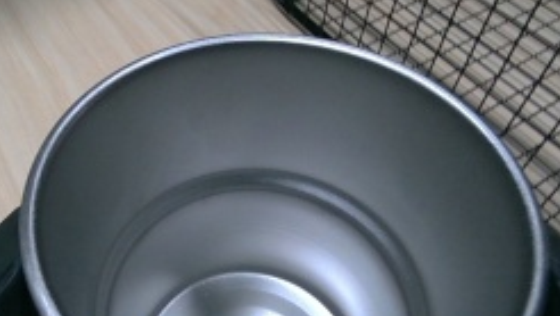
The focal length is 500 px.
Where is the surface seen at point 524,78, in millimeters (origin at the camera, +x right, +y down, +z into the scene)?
(119, -39, 263)

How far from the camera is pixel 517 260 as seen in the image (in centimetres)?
7.0

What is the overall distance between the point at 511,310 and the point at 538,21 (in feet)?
0.881

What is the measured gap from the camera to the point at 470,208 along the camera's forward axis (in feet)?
0.270

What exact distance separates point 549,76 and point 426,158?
20.7 cm

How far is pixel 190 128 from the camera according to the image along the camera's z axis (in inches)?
3.76

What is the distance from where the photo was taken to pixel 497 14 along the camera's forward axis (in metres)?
0.296

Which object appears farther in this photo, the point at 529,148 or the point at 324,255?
the point at 529,148

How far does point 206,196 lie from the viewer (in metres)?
0.110

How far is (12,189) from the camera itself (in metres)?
0.199

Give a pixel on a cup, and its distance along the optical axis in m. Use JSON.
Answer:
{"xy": [251, 258], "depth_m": 0.125}

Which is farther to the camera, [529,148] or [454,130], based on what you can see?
[529,148]

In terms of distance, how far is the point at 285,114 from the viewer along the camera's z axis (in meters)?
0.099

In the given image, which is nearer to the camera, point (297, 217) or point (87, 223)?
point (87, 223)

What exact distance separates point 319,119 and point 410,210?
0.024 metres

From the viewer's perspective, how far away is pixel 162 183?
99 millimetres

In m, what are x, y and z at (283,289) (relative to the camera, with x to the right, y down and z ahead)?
(0.001, 0.034, 0.126)
